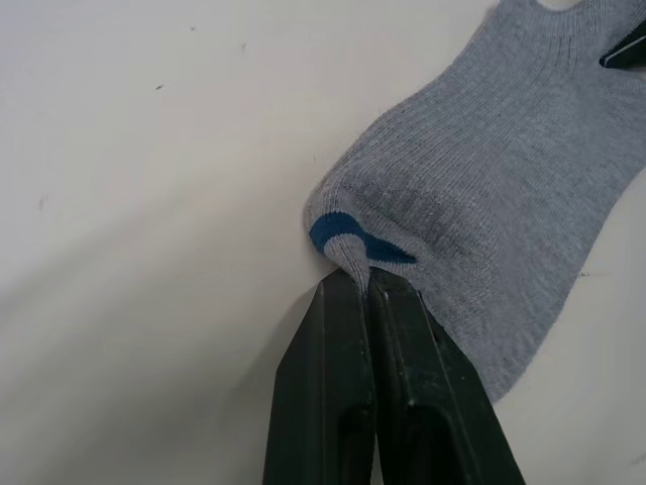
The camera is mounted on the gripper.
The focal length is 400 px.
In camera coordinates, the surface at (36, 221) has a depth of 3.7 inches.
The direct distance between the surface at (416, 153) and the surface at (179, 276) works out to 2.7 inches.
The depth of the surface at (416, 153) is 4.1 inches.
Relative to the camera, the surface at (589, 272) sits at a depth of 4.3 inches.
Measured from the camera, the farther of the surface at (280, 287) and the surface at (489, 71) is the surface at (489, 71).
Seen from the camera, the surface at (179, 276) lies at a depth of 3.7 inches.
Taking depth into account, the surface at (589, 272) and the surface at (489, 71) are 2.8 inches apart.
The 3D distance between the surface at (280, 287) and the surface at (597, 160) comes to 4.2 inches.
